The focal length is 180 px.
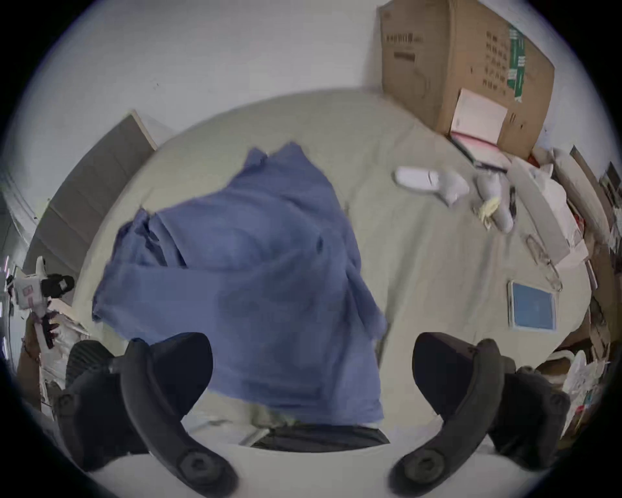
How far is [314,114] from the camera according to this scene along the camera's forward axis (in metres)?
0.489

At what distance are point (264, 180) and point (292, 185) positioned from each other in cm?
5.6

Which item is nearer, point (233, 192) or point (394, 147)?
point (233, 192)

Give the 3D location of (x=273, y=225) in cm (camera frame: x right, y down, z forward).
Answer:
(-5.2, -3.3, 24.8)

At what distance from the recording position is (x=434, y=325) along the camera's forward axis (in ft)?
0.549

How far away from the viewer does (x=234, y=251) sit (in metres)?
0.241

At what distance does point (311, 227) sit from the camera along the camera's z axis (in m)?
0.240

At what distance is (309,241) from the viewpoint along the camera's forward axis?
236mm

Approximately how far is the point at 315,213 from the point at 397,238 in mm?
119

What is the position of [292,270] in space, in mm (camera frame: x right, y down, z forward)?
(-23, 26, 226)

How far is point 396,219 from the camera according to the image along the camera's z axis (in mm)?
246

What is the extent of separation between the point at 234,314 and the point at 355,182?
27.2 centimetres

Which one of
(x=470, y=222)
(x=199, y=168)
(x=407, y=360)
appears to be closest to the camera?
(x=407, y=360)

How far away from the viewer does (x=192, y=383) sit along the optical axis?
0.058m

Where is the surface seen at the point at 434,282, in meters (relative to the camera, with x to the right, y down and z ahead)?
(0.153, 0.041, 0.192)

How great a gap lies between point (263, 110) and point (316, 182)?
0.622 m

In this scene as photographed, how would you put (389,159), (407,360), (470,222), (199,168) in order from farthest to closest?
1. (199,168)
2. (389,159)
3. (470,222)
4. (407,360)

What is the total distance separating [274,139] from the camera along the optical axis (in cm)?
42.4

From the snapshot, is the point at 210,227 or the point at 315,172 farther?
the point at 315,172

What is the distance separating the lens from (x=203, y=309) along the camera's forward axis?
0.698ft

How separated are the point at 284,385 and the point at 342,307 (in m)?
0.106

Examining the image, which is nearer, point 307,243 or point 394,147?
point 307,243

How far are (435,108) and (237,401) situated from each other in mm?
757
